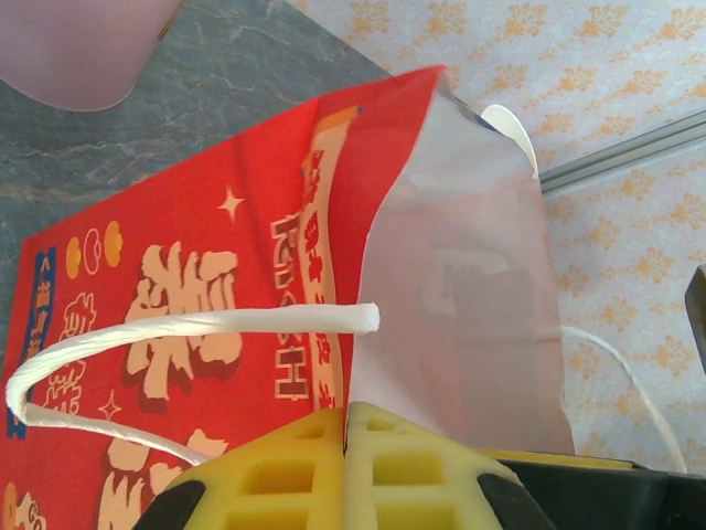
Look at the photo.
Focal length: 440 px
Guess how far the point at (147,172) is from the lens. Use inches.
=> The depth is 13.5 inches.
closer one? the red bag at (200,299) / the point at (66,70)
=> I'd say the red bag at (200,299).
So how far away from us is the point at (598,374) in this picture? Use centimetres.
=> I'd estimate 70.1 centimetres.
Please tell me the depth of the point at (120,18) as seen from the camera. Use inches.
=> 9.6 inches or so.
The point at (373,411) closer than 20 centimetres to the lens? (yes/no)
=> Yes.
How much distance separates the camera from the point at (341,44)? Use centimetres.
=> It's 54.1 centimetres away.
